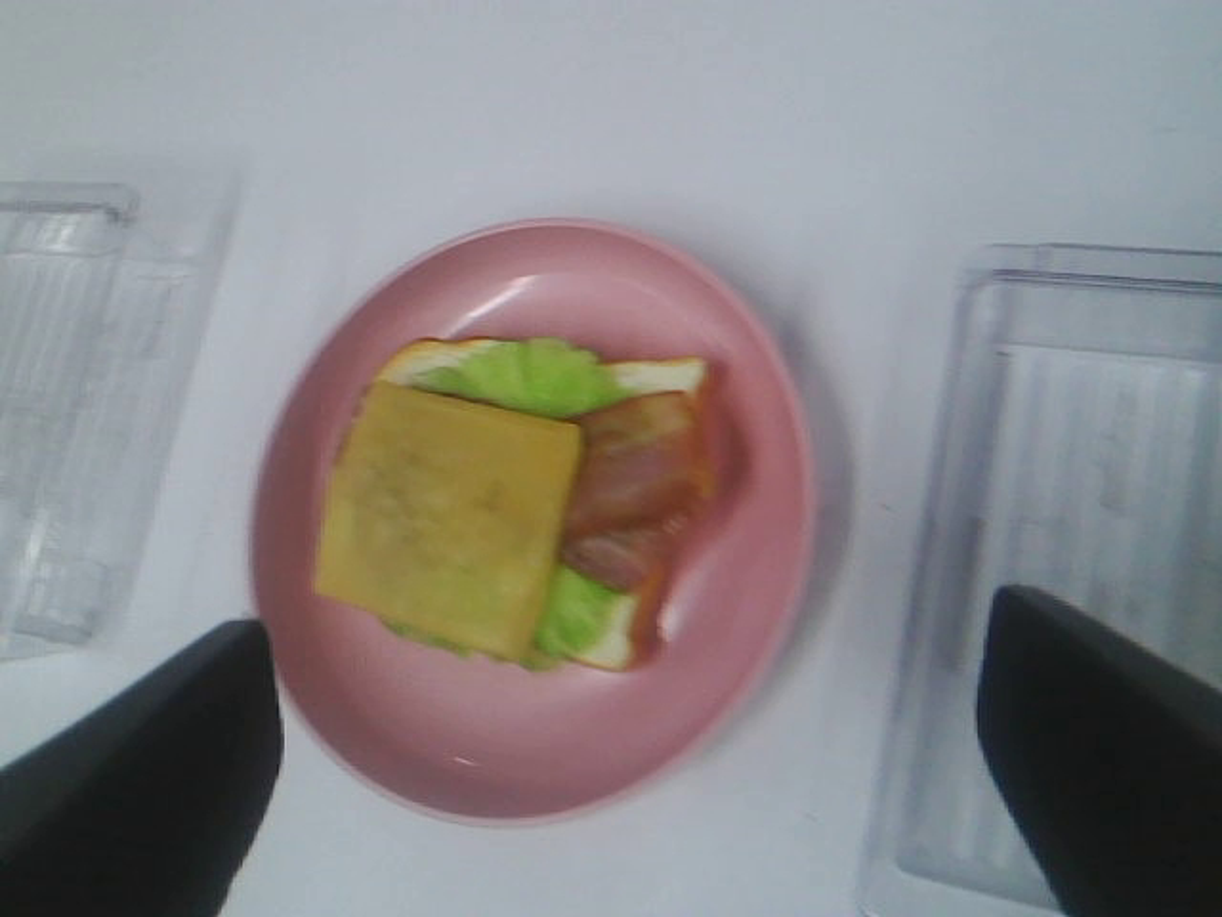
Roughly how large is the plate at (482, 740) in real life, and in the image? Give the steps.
Physical size ~ 19.9 cm
Edge pixels: (319, 735), (747, 307)
Size in pixels = sqrt((747 - 319)**2 + (735 - 307)**2) = 605 px
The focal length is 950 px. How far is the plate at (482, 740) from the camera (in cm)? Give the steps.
Distance = focal length * physical size / size in pixels = 950 * 19.9 / 605 = 31.2 cm
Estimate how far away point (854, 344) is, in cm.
32.6
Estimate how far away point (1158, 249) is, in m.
0.300
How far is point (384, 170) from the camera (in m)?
0.405
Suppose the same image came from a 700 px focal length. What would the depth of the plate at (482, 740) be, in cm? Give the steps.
Distance = focal length * physical size / size in pixels = 700 * 19.9 / 605 = 23.0 cm
